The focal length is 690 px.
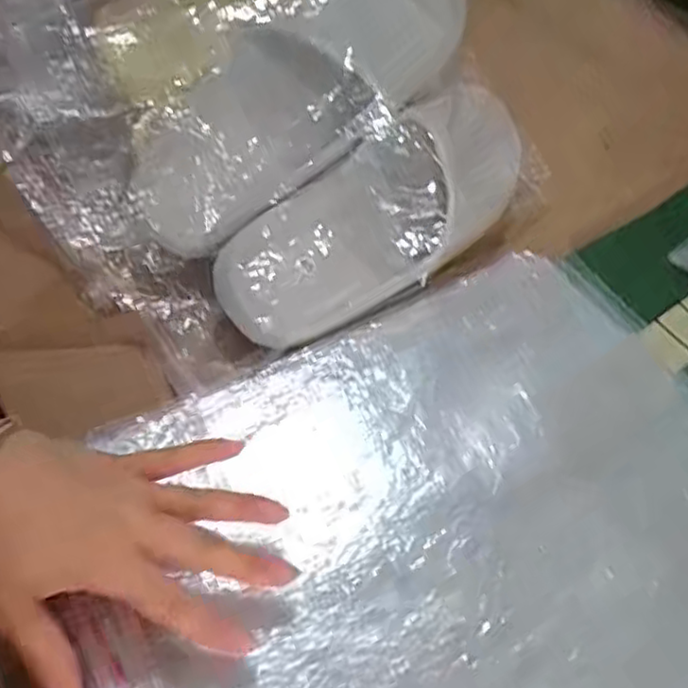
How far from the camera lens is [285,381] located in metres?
0.43

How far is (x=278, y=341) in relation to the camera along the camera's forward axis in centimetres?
44.8

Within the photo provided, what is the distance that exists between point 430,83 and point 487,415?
0.25m

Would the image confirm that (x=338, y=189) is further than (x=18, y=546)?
Yes

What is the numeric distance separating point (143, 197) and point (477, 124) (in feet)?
0.81

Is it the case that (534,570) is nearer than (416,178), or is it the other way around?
(534,570)

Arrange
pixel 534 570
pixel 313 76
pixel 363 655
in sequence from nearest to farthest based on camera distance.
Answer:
1. pixel 363 655
2. pixel 534 570
3. pixel 313 76

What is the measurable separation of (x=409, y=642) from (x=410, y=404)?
137mm

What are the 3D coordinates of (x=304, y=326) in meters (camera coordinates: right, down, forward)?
(-0.026, -0.012, 0.456)

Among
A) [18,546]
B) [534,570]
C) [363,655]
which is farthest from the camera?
[534,570]

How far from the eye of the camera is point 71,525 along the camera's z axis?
0.32 meters

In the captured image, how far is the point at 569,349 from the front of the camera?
18.60 inches

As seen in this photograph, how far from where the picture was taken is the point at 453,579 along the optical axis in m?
0.37

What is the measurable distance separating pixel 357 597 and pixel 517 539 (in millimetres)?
96

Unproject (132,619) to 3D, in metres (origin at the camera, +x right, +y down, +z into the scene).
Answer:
(-0.094, 0.123, 0.317)

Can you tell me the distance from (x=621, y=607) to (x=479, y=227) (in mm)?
293

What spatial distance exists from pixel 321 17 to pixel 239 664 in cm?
37.6

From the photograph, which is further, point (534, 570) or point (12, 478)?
point (534, 570)

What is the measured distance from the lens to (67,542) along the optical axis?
31.2cm

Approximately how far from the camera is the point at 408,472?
0.40 meters

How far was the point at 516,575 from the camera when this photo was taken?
0.38 meters

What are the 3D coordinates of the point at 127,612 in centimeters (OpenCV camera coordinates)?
(-9.6, 11.9, 31.6)

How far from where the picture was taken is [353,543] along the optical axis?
14.59 inches
